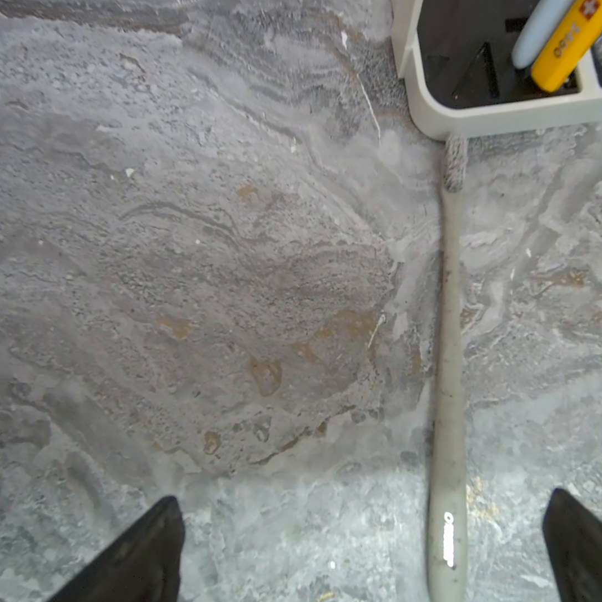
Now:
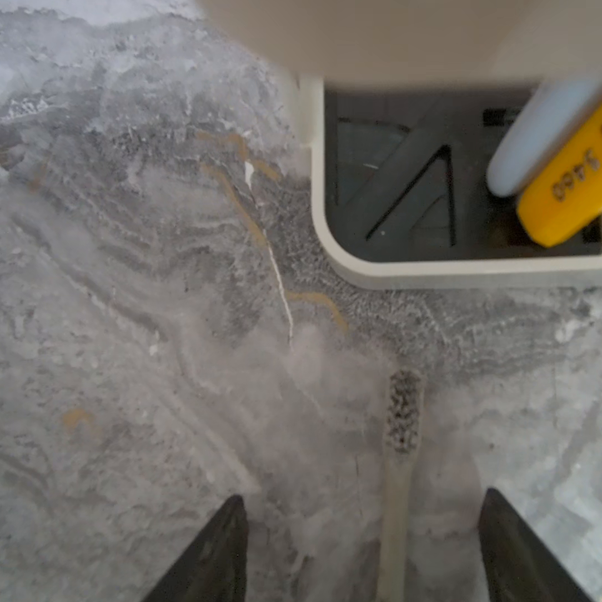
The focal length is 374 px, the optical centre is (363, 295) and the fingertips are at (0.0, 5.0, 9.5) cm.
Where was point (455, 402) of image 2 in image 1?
[480, 171]
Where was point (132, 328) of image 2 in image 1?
[278, 136]
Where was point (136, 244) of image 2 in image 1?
[275, 84]
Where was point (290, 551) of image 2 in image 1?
[389, 260]
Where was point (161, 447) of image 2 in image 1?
[304, 206]
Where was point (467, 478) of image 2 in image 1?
[490, 213]
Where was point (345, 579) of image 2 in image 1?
[423, 273]
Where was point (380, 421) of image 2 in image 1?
[437, 183]
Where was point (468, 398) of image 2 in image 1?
[487, 169]
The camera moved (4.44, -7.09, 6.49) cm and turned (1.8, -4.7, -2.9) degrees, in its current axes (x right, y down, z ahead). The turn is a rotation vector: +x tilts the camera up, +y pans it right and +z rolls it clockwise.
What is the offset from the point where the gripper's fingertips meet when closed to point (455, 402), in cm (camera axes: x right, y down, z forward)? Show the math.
Match in image 1: (480, 171)
Lens distortion: small, but non-square pixels can throw off triangulation
Depth: about 10.0 cm
Right of the camera: about 2.5 cm
Down from the camera: about 2.7 cm
Offset = (right, down, depth) - fingertips = (2.5, 2.7, 10.0) - (0.0, 5.0, 9.5) = (2.5, -2.3, 0.5) cm
Is that point where the fingertips would close? no
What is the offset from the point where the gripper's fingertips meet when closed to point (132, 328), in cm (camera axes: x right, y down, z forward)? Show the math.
Match in image 1: (278, 136)
Lens distortion: small
Corrected for the turn = (278, 136) rotated by (-1.8, 4.7, 2.9) degrees = (318, 149)
Parallax in x = 318 - 132 = 186 px
Pixels from centre = 318 - 363 = -45 px
Depth = (focal length * move right - pixels from centre * move ahead) / parallax = (374 * 4.44 - (-45) * 6.49) / 186 = (1660.56 - (-292.05)) / 186 = 1952.61 / 186 = 10.5 cm
Right of the camera = (x - centre x) * depth / focal length = (132 - 363) * 10.5 / 374 = -6.5 cm
Down from the camera = (y - centre y) * depth / focal length = (328 - 295) * 10.5 / 374 = 0.9 cm
Offset = (right, down, depth) - fingertips = (-6.5, 0.9, 10.5) - (0.0, 5.0, 9.5) = (-6.5, -4.1, 1.0) cm
Is that point where the fingertips would close? no
